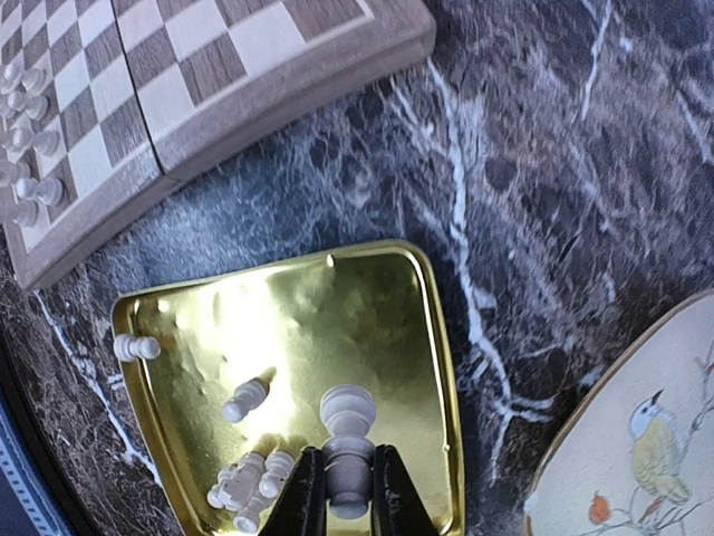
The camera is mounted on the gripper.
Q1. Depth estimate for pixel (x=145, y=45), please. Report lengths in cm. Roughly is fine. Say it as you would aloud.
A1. Sixteen centimetres.

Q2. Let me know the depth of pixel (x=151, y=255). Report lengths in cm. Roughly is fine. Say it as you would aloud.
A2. Twenty centimetres.

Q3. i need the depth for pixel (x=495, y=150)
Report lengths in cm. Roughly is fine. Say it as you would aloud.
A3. Seventeen centimetres.

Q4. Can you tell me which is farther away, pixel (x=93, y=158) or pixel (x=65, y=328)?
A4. Pixel (x=65, y=328).

